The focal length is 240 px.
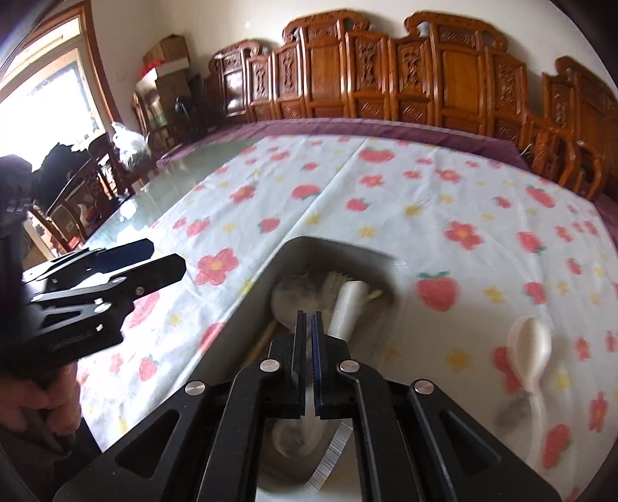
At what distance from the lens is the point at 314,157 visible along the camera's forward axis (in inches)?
19.43

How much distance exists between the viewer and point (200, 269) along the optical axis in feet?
1.026

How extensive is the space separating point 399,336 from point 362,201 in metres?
0.219

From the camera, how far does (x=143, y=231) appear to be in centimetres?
43.7

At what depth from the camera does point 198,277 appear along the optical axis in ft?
0.994

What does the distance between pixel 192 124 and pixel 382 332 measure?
6.028 ft

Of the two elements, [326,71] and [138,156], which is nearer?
[326,71]

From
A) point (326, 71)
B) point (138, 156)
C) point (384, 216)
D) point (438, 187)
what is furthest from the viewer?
point (138, 156)

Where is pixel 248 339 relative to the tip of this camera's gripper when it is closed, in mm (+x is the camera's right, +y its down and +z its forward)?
(-57, 38, 81)

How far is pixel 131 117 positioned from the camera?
1263mm

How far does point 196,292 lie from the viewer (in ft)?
0.936

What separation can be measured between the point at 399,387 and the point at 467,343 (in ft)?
0.542

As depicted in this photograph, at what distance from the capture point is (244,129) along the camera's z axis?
127.6cm

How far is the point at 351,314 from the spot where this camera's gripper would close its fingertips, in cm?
7.2

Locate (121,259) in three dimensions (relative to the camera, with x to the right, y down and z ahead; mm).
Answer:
(-151, -1, 151)

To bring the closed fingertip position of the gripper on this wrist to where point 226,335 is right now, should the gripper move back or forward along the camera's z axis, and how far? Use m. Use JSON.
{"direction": "forward", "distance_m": 0.054}

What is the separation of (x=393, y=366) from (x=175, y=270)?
0.618 feet

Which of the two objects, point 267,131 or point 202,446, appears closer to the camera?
point 202,446

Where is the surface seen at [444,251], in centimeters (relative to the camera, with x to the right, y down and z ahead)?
(16.8, -1.1, 25.8)

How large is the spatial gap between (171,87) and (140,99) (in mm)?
263

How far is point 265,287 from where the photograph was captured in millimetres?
219

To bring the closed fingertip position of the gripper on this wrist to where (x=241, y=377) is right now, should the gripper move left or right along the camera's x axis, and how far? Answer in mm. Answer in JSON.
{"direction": "left", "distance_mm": 23}

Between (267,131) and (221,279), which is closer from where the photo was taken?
(221,279)

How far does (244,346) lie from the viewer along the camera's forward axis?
208 mm

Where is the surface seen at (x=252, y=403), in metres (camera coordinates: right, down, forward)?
(-0.016, 0.042, 0.060)

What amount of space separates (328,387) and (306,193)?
1.178ft

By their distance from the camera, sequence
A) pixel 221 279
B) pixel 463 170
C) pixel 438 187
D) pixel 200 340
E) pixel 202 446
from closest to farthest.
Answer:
pixel 202 446 < pixel 200 340 < pixel 221 279 < pixel 438 187 < pixel 463 170
